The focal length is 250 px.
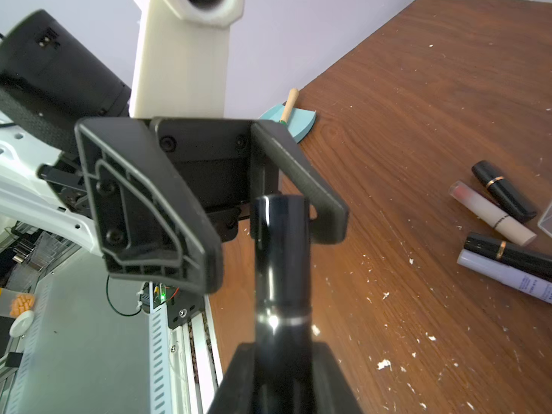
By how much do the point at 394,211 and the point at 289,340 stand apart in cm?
32.4

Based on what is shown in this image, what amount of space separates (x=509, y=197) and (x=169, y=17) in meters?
0.363

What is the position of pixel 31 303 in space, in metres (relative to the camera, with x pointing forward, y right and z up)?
(0.671, -0.666, -0.246)

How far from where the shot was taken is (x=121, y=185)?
10.6 cm

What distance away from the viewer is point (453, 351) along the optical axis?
0.255m

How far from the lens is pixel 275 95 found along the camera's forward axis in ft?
2.140

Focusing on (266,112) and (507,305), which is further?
(266,112)

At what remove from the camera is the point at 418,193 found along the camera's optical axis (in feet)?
1.182

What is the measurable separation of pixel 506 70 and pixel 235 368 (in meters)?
0.556

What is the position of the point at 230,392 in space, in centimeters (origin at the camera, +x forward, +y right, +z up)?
(6.8, -1.2, -4.7)

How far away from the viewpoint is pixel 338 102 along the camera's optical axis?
54.7 cm

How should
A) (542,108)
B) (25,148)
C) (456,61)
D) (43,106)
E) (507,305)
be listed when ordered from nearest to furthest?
(43,106), (25,148), (507,305), (542,108), (456,61)

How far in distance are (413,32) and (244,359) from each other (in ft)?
2.293

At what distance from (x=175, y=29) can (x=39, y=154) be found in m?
0.192

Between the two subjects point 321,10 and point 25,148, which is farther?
point 321,10

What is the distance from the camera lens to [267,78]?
0.622 meters

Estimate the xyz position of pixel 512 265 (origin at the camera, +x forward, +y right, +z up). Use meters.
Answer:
(0.261, 0.240, -0.056)

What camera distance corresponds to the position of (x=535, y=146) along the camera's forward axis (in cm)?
32.7

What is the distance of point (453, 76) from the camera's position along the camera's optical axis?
17.56 inches

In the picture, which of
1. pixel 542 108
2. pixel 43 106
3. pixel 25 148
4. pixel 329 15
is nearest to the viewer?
pixel 43 106

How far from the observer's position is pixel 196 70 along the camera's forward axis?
5.20 inches

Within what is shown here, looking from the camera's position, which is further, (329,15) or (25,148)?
(329,15)

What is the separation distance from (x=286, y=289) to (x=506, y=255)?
290mm
